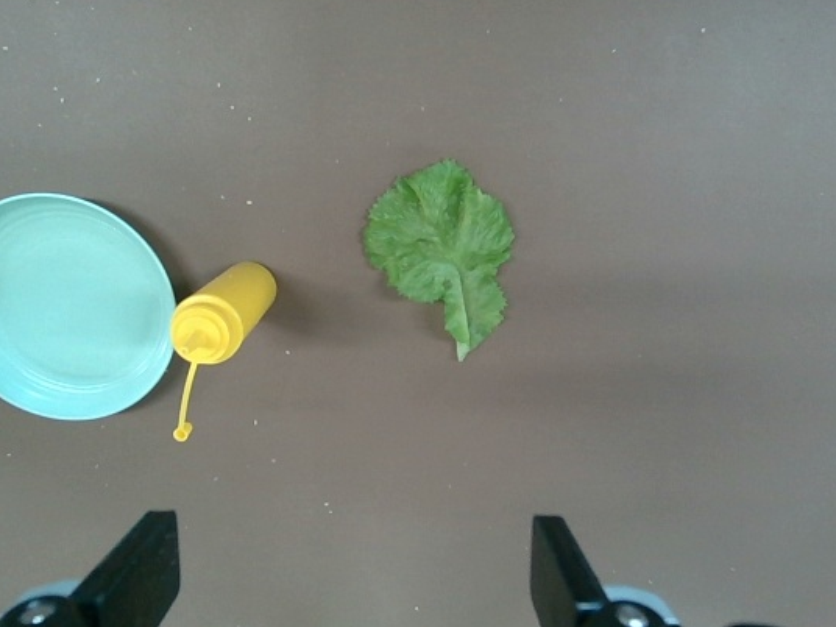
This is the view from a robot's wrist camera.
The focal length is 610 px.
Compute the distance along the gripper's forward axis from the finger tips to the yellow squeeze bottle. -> approx. 22.2cm
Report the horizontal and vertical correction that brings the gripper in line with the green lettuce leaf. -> right 4.7cm, then up 8.1cm
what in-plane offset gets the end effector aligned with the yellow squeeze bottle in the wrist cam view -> left 10.4cm, then up 2.7cm
